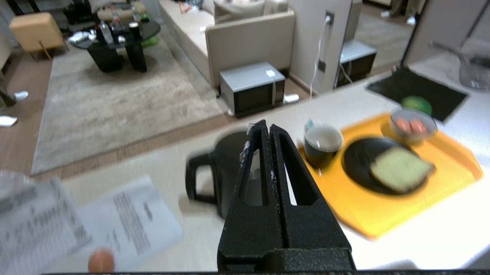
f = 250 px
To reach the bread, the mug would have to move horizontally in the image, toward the right.
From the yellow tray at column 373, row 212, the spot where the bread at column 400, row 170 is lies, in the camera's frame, 0.086 meters to the right, 0.093 meters up and 0.036 meters forward.
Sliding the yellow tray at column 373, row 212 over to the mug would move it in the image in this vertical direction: up.
